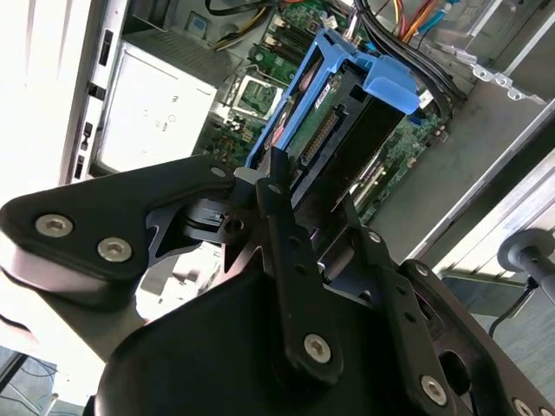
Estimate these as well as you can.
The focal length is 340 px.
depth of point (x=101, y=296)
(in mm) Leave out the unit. 66
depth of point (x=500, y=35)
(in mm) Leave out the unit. 379
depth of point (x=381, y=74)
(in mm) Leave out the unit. 112
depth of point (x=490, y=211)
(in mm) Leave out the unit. 301
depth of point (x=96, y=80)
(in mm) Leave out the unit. 268
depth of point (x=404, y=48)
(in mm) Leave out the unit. 320
